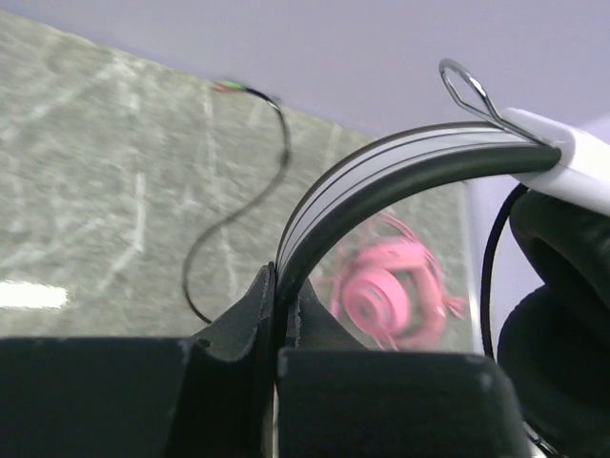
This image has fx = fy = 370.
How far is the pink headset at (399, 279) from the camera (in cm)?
57.1
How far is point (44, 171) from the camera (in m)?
0.42
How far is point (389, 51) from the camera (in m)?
0.51
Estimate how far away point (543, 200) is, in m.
0.13
